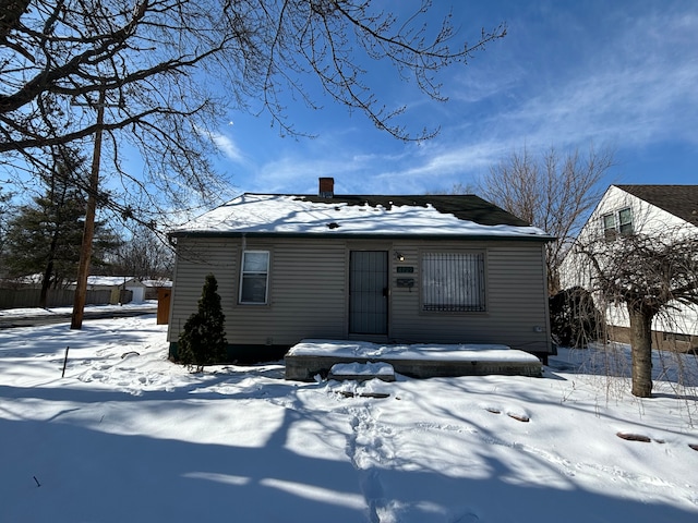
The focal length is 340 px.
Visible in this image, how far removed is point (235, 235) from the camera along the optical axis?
779 cm

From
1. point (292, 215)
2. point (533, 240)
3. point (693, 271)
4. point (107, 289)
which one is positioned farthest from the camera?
point (107, 289)

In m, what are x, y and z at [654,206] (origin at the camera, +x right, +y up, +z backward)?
(10.69, 1.92, -11.91)

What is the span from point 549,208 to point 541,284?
12.3m

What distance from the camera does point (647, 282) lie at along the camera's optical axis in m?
3.72

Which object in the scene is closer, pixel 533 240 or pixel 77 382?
pixel 77 382

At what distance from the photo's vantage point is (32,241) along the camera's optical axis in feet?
81.4

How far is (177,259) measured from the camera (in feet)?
24.8

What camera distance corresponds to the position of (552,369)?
22.1 feet

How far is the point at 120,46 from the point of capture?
15.7ft

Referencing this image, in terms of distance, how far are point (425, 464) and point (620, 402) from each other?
2986mm

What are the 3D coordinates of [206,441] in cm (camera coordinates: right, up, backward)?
(-126, -159, -301)

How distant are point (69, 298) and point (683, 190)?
4210cm

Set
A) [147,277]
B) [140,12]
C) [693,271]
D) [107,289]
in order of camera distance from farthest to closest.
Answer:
[147,277], [107,289], [140,12], [693,271]

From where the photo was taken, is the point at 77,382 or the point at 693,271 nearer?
the point at 693,271

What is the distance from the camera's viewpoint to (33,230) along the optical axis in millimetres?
24688

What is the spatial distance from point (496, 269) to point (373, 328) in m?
3.06

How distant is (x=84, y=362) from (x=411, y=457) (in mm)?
7046

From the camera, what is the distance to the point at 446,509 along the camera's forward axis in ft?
7.46

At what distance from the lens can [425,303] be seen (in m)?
7.71

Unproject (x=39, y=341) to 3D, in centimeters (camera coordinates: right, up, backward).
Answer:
(-851, -221, -938)

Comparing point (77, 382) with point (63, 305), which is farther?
point (63, 305)

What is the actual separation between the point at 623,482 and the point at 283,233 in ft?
21.6
